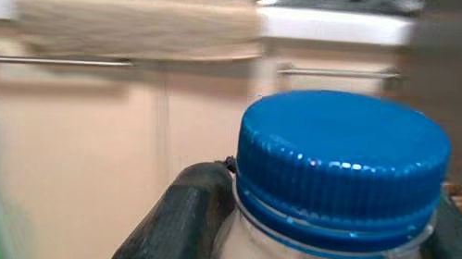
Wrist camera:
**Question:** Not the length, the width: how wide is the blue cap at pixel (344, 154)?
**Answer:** 35 mm

